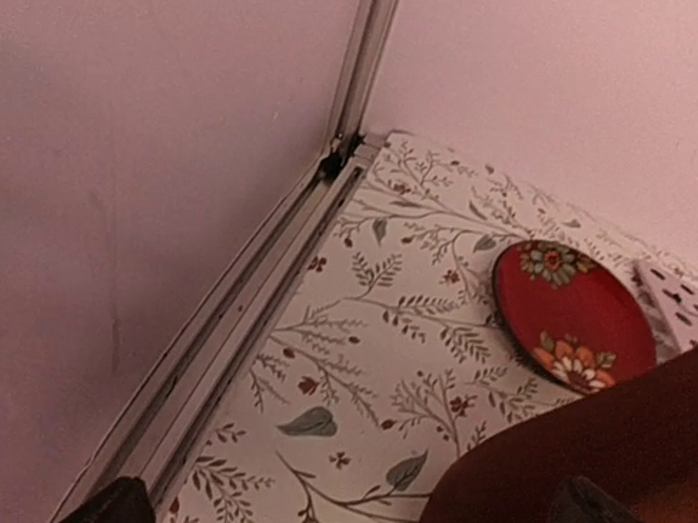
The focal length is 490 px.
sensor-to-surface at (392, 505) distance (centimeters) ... 24
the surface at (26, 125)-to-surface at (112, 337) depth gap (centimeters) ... 11
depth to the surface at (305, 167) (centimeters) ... 47
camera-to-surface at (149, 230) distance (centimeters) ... 24
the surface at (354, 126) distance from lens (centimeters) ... 51
